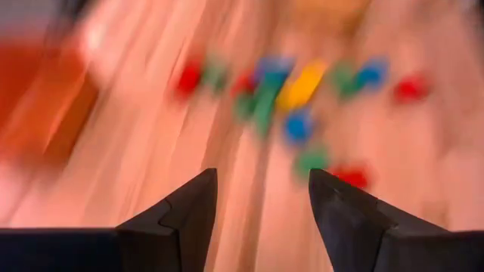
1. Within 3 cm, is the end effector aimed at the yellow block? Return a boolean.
False
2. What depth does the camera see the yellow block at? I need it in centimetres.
35.0 cm.
